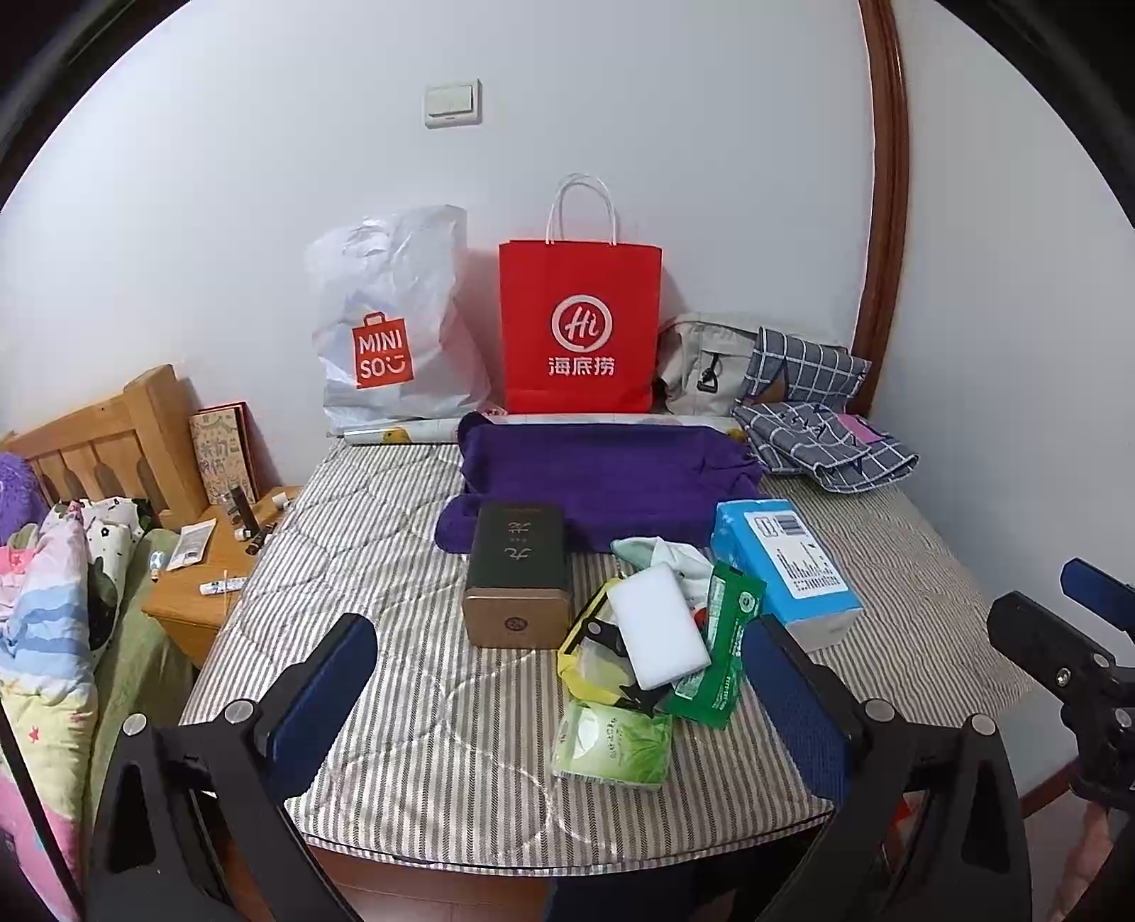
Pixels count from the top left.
Measured point to point, the green wipes pack located at (721, 650) and the yellow packet located at (586, 657) are one hundred one millimetres apart.
A grasp on the dark box requires a jaw opening of about eighty-one millimetres.
The distance from the camera to the striped mattress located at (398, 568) is four hundred twelve millimetres.
